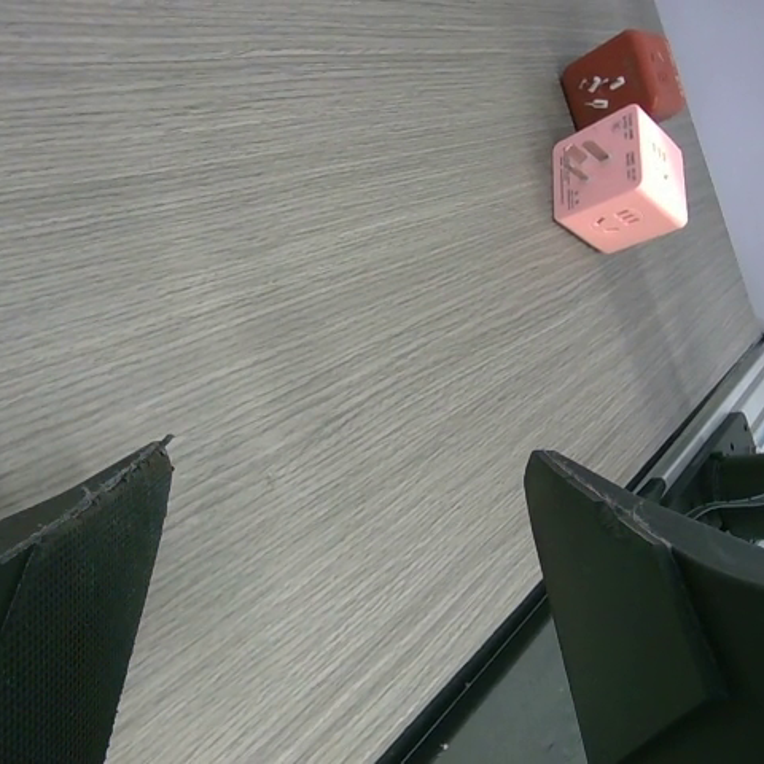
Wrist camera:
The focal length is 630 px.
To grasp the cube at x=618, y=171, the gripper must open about 8.7 centimetres.
